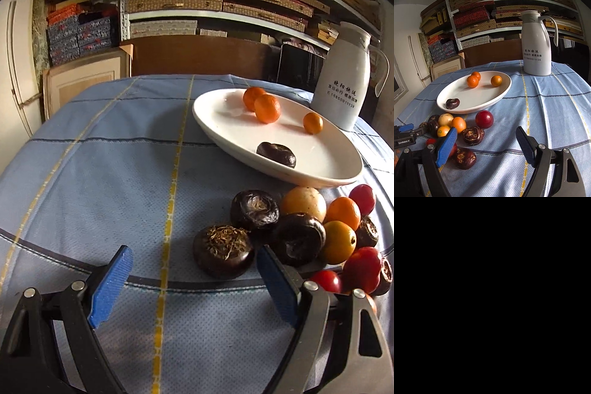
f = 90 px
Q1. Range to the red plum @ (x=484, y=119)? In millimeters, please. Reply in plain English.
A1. It's about 182 mm away.

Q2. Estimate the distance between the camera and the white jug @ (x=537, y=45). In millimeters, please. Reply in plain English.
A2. Maybe 296 mm.

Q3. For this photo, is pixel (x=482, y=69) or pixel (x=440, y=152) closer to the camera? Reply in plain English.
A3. I'd say pixel (x=440, y=152).

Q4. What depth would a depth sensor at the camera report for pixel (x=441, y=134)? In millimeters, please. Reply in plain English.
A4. It's roughly 160 mm from the lens.

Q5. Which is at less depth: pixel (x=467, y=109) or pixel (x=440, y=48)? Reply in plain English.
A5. That would be pixel (x=467, y=109).

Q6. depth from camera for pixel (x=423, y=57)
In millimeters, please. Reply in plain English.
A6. Pixel (x=423, y=57) sits about 1121 mm away.

